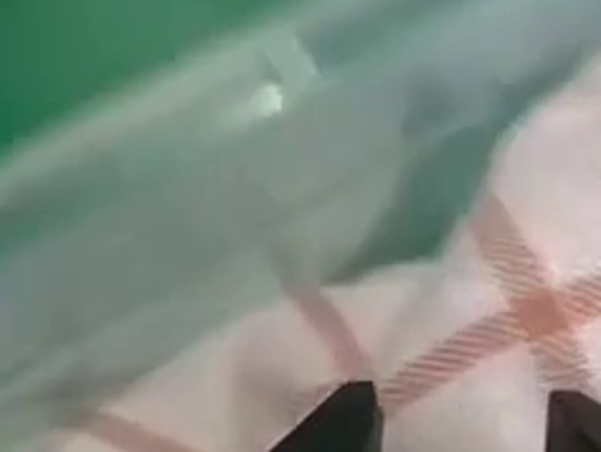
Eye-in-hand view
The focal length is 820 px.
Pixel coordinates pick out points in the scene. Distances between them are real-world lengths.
Q: Between the point at (188, 194) and the point at (318, 214), what's the distance? Roughly is fine.
A: 0.04 m.
Q: Depth reading at the point at (450, 146)? Roughly is fine.
A: 0.25 m.
Q: How much is the distance from the point at (333, 34) to the point at (366, 97)? Roughly is fine.
A: 0.02 m.
Q: Please report the distance between the lens and the point at (333, 34). Roughly is fine.
A: 0.26 m.
Q: Determine whether the point at (366, 97) is located at a distance greater than 0.13 m from the camera. Yes or no?
A: Yes.
Q: Estimate how far from the lens the point at (188, 194) is. Roughly is fine.
A: 0.25 m.
Q: Estimate how far from the lens the point at (168, 222) is. Roughly is fine.
A: 0.24 m.
Q: Find the depth of the point at (318, 214). Roughly is fine.
A: 0.25 m.
